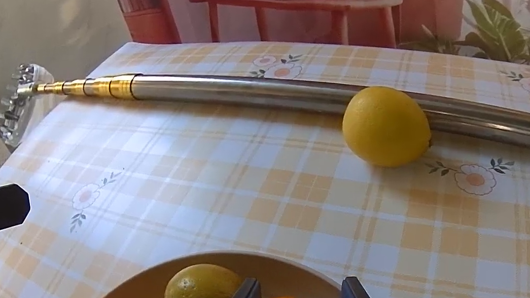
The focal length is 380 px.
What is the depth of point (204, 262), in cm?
20.6
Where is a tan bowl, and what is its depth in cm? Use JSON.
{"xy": [280, 278], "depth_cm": 19.8}
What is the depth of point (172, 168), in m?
0.306
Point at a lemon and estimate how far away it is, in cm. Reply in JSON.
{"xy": [384, 125], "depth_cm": 23.9}
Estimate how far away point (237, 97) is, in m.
0.334
